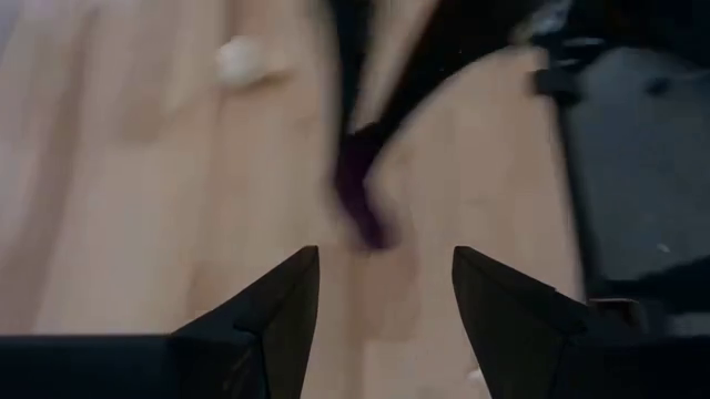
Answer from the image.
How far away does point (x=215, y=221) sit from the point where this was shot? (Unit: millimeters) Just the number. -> 304
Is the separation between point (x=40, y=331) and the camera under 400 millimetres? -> yes
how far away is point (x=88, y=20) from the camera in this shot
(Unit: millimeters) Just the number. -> 350
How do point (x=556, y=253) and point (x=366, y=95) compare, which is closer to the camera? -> point (x=366, y=95)
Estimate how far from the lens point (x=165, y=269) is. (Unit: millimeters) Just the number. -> 289
